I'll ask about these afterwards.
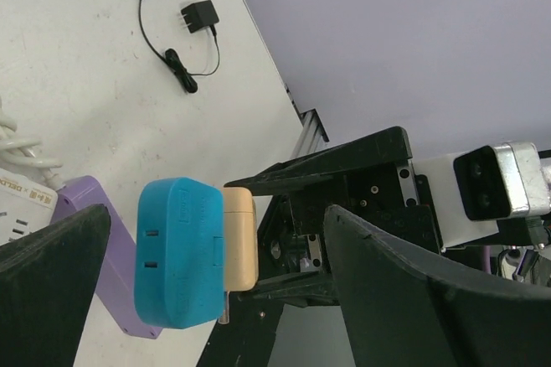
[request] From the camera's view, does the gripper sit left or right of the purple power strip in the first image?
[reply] right
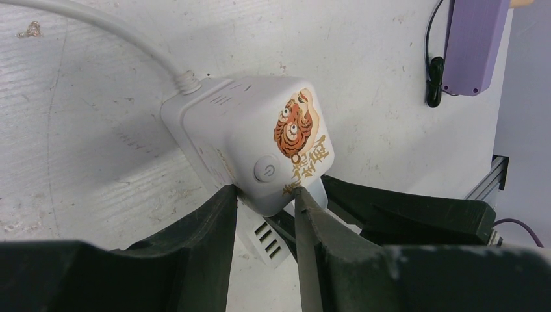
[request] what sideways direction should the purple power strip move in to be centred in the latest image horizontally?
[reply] left
